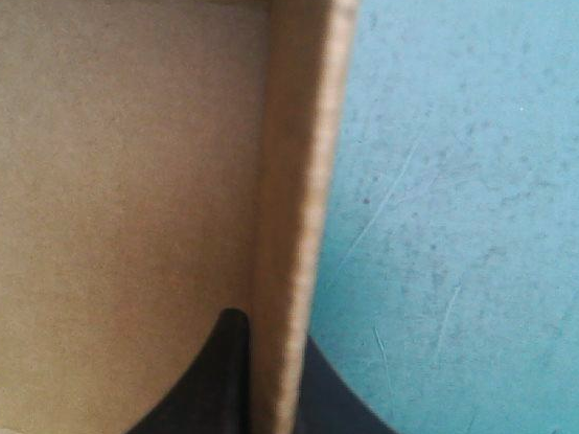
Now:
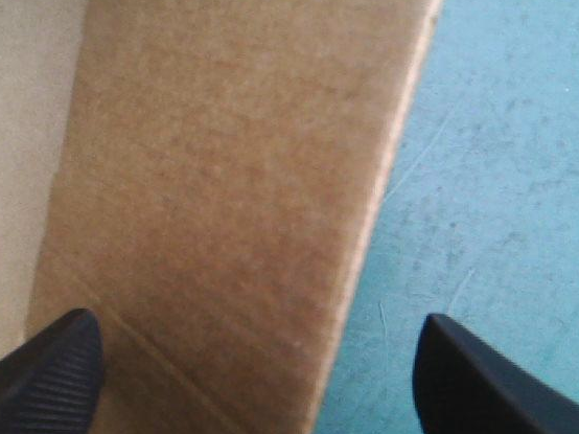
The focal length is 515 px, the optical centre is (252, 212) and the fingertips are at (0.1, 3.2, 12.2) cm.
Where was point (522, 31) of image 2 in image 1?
[470, 62]
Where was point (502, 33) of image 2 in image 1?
[452, 66]
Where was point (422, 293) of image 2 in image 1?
[414, 314]
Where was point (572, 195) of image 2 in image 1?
[544, 204]
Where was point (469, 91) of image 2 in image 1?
[429, 122]
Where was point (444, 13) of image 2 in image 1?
[395, 55]
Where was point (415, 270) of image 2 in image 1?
[404, 293]
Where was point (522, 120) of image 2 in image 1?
[483, 142]
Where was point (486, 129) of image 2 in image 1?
[451, 154]
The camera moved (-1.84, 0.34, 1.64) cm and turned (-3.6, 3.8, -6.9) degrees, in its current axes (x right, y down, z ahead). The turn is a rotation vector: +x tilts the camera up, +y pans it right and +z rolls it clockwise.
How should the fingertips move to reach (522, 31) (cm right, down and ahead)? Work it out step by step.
In image 1: (470, 62)
Lens distortion: small
Corrected for the turn = (470, 62) rotated by (3.6, -3.8, 6.9) degrees = (452, 56)
Shift in x = 452 − 522 = -70 px
Pixels from centre = 452 − 252 = 200 px
Depth = (focal length × move right − pixels from centre × move ahead) ÷ shift = (515 × (-1.84) − 200 × 1.64) ÷ (-70) = (-947.6 − 328) ÷ (-70) = -1275.6 ÷ (-70) = 18.2 cm
Right of the camera ≈ 9.4 cm
Down from the camera ≈ -6.3 cm
Offset = (right, down, depth) − fingertips = (9.4, -6.3, 18.2) − (0.1, 3.2, 12.2) = (9.3, -9.5, 6.0) cm
Between the fingers? no
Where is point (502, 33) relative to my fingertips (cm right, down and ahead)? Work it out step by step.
In image 1: (452, 66)
Lens distortion: small
Corrected for the turn = (452, 66) rotated by (3.6, -3.8, 6.9) degrees = (435, 58)
Shift in x = 435 − 502 = -67 px
Pixels from centre = 435 − 252 = 183 px
Depth = (focal length × move right − pixels from centre × move ahead) ÷ shift = (515 × (-1.84) − 183 × 1.64) ÷ (-67) = (-947.6 − 300.12) ÷ (-67) = -1247.72 ÷ (-67) = 18.6 cm
Right of the camera ≈ 8.9 cm
Down from the camera ≈ -6.4 cm
Offset = (right, down, depth) − fingertips = (8.9, -6.4, 18.6) − (0.1, 3.2, 12.2) = (8.8, -9.6, 6.4) cm
Between the fingers? no
